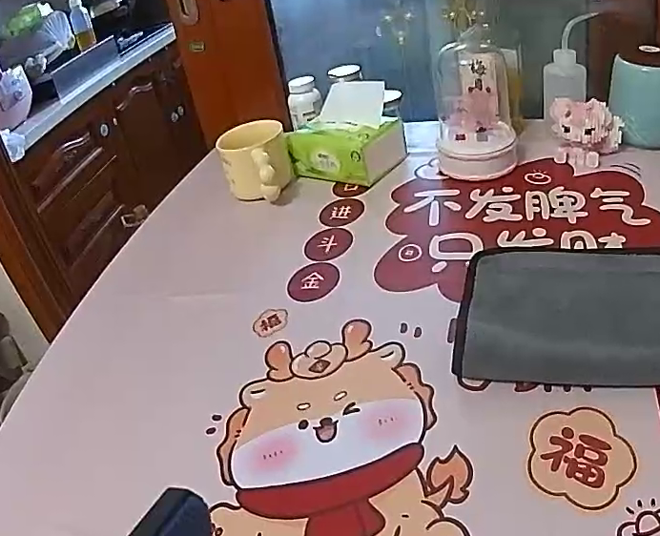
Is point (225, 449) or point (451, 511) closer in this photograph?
point (451, 511)

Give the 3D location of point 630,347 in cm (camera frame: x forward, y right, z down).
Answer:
(43.9, 24.8, 6.4)

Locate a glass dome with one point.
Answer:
(477,112)

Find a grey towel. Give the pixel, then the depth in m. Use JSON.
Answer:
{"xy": [621, 316], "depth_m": 0.474}

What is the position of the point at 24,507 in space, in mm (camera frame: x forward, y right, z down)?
(464, -298, 208)

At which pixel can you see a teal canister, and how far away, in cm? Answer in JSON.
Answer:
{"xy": [645, 96], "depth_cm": 68.7}

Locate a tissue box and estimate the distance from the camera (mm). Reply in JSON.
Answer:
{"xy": [345, 151], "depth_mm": 753}

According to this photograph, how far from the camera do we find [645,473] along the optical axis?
1.171ft

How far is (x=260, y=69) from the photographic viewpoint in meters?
0.952

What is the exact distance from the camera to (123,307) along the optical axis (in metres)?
0.675

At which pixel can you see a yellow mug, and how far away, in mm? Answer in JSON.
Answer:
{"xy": [255, 158], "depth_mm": 748}

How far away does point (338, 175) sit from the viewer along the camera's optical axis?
78.8cm

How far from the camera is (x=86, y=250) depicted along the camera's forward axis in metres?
1.688

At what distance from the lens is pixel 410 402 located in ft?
1.531

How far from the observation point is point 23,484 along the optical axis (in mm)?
485

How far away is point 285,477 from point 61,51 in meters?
1.745

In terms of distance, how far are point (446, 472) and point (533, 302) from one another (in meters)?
0.190

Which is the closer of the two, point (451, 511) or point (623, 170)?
point (451, 511)

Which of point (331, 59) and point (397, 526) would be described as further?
point (331, 59)

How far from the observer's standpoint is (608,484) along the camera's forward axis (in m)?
0.359

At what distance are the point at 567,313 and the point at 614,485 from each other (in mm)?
178

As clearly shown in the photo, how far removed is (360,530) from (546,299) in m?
0.271
